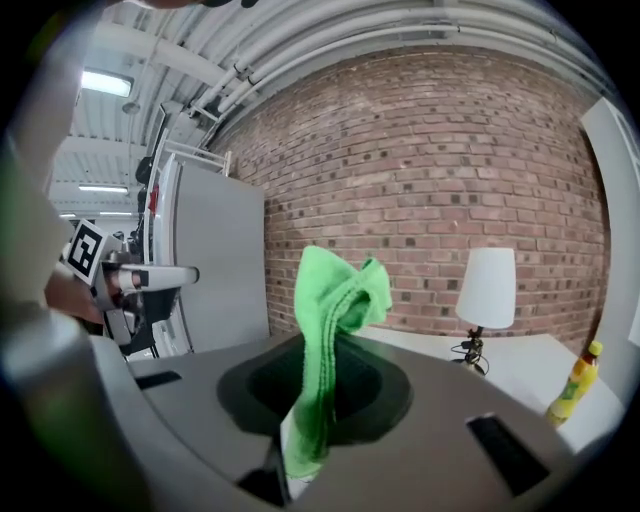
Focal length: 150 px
If I'm looking through this camera, how far away is pixel column 417, row 347? Round it. Use a full sentence.
The z-distance from the camera to pixel column 417, row 347 is 48 centimetres.

How much distance separates the camera from pixel column 251, row 207? Round it. Use a full sentence.
Relative to the camera, pixel column 251, row 207 sits at a depth of 80 centimetres.

Which of the green cloth at pixel column 337, row 298 and pixel column 253, row 235 is the camera farther from? Use a full sentence.
In this photo, of the green cloth at pixel column 337, row 298 and pixel column 253, row 235, the more distant one is pixel column 253, row 235.

What's the z-distance of pixel column 446, row 245 from the camera? Round it. Use a full sentence.
Pixel column 446, row 245 sits 52 centimetres from the camera.

Who's closer to the camera, pixel column 201, row 278 or pixel column 269, row 195? Use a full sentence.
Looking at pixel column 201, row 278 and pixel column 269, row 195, what sits nearer the lens is pixel column 201, row 278.

How far away does pixel column 445, row 182 sit from the point where this was shot? Round it. Use a full sentence.
Pixel column 445, row 182 has a depth from the camera of 50 centimetres.

